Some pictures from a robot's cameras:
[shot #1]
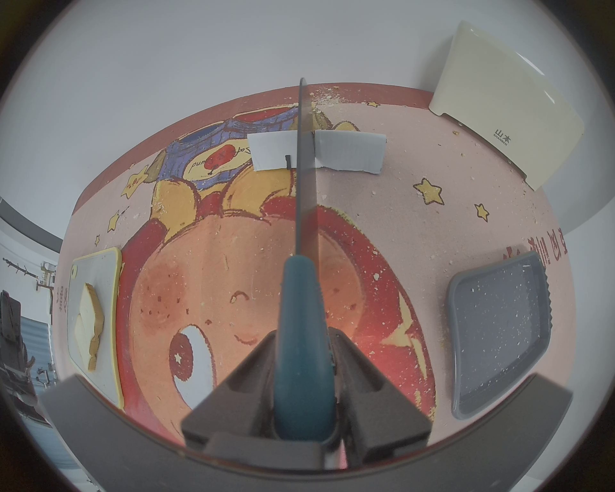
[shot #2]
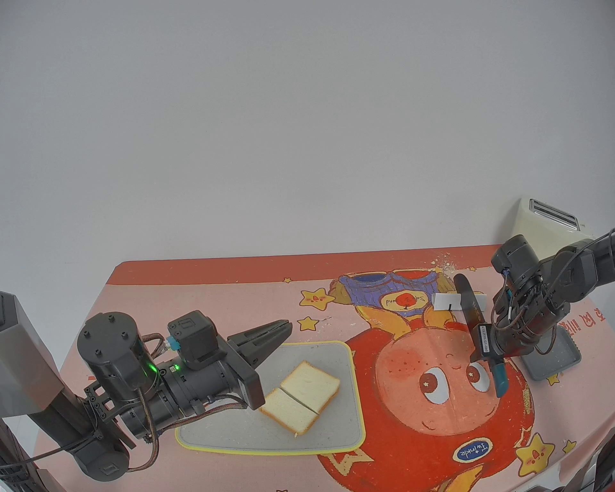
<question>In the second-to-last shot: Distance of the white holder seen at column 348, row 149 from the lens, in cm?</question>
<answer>12.7 centimetres.</answer>
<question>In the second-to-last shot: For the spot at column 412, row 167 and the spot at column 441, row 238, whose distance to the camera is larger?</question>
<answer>The spot at column 412, row 167.</answer>
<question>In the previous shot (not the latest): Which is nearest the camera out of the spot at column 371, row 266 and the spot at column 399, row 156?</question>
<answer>The spot at column 371, row 266.</answer>
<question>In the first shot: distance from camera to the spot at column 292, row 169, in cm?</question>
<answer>14.4 centimetres.</answer>
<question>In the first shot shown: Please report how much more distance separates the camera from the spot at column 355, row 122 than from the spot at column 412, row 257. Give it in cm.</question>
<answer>5.8 centimetres.</answer>
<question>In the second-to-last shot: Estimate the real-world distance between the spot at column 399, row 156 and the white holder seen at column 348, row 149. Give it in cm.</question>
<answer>6.0 centimetres.</answer>
